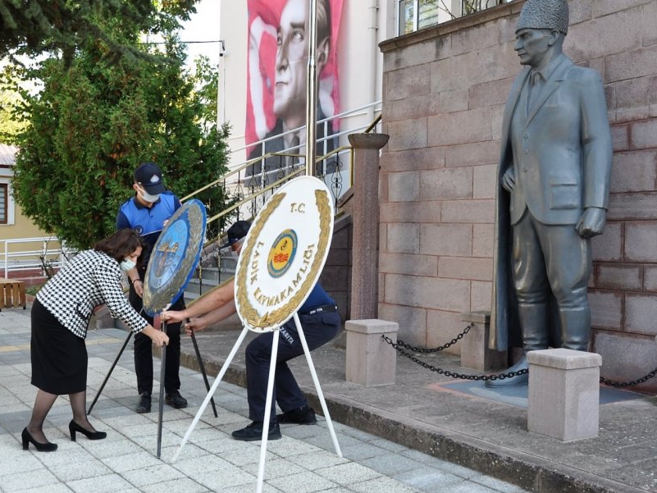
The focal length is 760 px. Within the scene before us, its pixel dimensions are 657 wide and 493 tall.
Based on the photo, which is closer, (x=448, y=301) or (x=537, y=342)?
(x=537, y=342)

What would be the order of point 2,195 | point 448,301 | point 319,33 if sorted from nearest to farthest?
point 448,301 < point 319,33 < point 2,195

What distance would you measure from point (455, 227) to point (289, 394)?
2.93 metres

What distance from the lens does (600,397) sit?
18.8ft

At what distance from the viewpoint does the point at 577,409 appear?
4520mm

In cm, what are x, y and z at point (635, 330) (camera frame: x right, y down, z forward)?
(240, 66, 598)

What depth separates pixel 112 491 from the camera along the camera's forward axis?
13.0ft

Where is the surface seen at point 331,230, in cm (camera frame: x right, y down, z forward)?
(2, -9, 412)

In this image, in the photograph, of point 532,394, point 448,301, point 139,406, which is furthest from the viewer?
point 448,301

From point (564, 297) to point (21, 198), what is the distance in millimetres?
10018

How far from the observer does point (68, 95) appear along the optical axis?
11.6 metres

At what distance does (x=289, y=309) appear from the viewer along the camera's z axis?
13.2ft

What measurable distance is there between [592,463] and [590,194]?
6.75ft

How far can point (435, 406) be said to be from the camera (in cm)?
543

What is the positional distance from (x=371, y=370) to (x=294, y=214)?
81.7 inches

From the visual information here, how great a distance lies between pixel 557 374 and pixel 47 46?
5.53m

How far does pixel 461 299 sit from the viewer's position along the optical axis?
7431mm

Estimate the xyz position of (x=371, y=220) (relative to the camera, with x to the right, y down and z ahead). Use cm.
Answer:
(45, -27, 792)

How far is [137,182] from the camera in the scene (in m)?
5.83

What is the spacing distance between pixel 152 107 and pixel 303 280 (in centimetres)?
869

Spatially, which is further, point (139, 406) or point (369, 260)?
point (369, 260)

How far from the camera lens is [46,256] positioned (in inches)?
785

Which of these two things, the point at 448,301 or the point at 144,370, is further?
the point at 448,301
